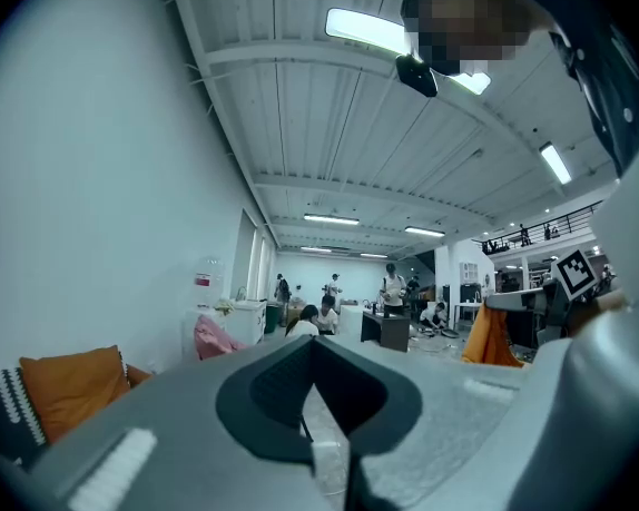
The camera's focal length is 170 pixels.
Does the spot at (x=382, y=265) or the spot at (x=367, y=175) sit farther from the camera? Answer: the spot at (x=382, y=265)
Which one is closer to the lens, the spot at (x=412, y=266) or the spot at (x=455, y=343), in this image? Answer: the spot at (x=455, y=343)
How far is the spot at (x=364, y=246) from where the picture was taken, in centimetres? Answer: about 518 cm
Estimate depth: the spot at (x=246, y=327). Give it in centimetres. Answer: about 210 cm
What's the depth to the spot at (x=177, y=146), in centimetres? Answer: about 93 cm
